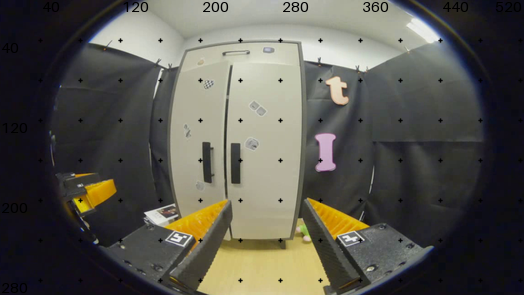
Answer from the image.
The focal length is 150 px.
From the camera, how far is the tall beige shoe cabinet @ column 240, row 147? 45.0 cm
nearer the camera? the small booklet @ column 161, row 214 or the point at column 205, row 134 the point at column 205, row 134
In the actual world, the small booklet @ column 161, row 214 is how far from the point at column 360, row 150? 151.6 cm
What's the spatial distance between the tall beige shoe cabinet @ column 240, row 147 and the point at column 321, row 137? 79.0 cm
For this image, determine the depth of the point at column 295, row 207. 51.2 cm
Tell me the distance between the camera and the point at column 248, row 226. 49.9 cm
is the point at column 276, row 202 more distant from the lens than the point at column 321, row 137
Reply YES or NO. NO
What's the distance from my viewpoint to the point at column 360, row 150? 100.9 cm
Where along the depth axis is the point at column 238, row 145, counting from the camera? 44.9 cm
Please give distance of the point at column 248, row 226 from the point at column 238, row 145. 36.8 cm
